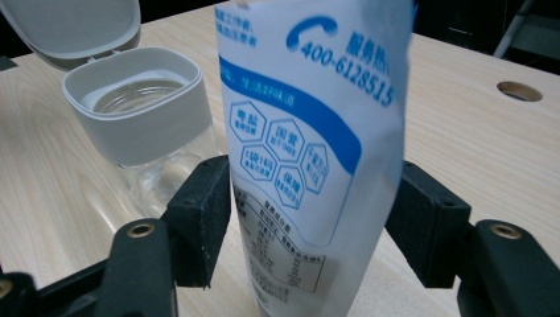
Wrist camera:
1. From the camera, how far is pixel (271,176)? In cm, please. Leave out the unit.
6.9
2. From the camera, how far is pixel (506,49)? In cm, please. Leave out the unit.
132.0
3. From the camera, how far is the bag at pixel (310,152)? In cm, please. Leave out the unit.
7.3
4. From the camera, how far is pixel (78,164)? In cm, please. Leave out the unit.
26.3
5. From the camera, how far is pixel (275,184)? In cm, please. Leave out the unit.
7.0
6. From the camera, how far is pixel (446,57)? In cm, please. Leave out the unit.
42.4
